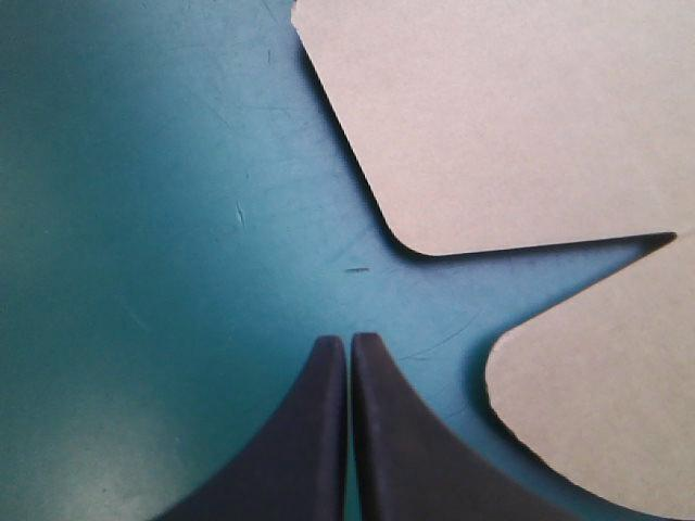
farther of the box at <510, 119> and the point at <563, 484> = The box at <510, 119>.
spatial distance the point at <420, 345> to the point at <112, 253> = 12 centimetres.
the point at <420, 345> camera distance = 20 centimetres.
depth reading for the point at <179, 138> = 22 centimetres.
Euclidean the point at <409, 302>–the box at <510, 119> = 9 centimetres.
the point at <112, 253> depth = 21 centimetres.
